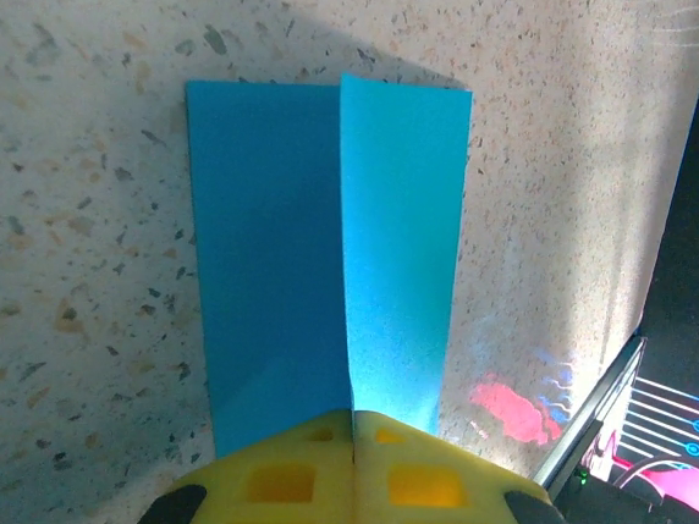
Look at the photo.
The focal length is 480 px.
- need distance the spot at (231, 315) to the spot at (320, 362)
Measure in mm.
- 30 mm
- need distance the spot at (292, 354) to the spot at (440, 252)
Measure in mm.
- 68 mm
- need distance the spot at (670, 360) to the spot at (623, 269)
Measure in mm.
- 317 mm
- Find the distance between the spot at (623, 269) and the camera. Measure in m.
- Around 0.414 m.
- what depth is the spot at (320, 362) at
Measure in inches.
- Around 4.6 in.
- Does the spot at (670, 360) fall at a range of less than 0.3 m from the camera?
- No
